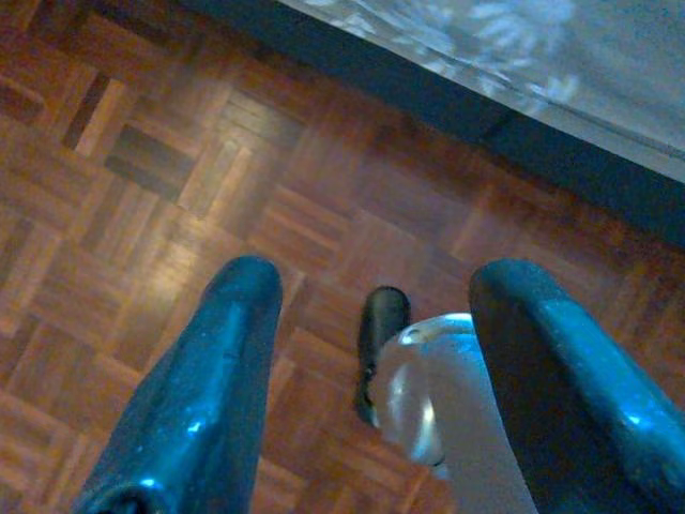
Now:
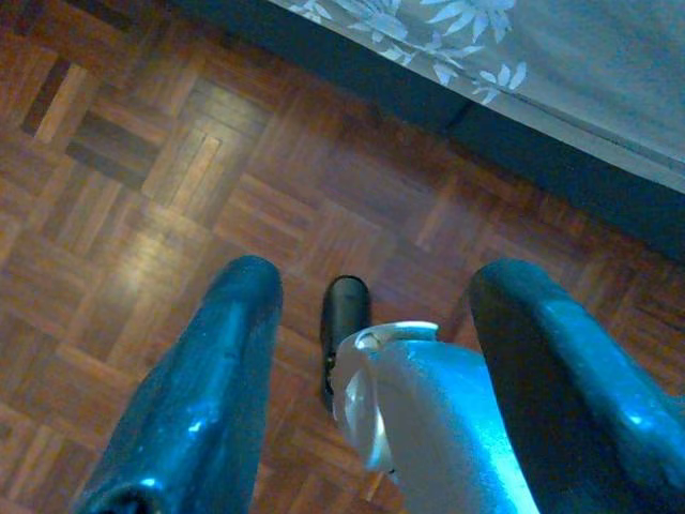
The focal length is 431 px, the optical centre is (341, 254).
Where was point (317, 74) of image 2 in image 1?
[351, 85]
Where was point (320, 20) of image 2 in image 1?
[363, 34]
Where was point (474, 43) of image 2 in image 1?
[524, 56]
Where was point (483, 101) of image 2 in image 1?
[527, 112]
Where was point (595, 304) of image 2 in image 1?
[638, 316]
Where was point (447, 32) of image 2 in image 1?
[496, 45]
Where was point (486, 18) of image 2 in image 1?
[538, 31]
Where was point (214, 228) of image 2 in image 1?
[249, 239]
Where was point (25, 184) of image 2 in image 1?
[65, 197]
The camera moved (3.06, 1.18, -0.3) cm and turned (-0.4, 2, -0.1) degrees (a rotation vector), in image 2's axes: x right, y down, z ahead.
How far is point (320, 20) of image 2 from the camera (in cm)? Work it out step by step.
Match in image 1: (363, 34)
Lens distortion: small
With the camera's turn undone = (363, 34) rotated by (0.4, -2, 0.1) degrees = (348, 30)
Disparity in x = 348 - 320 = 28 px
Pixels from centre = 348 - 341 = 7 px
Depth = (focal length × move right - pixels from centre × move ahead) / disparity = (431 × 3.06 - 7 × (-0.3)) / 28 = (1318.86 - (-2.1)) / 28 = 1320.96 / 28 = 47.2 cm
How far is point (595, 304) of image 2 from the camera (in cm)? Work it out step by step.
Match in image 1: (638, 316)
Lens distortion: small
With the camera's turn undone = (638, 316) rotated by (0.4, -2, 0.1) degrees = (616, 312)
Disparity in x = 616 - 595 = 21 px
Pixels from centre = 616 - 341 = 275 px
Depth = (focal length × move right - pixels from centre × move ahead) / disparity = (431 × 3.06 - 275 × (-0.3)) / 21 = (1318.86 - (-82.5)) / 21 = 1401.36 / 21 = 66.7 cm
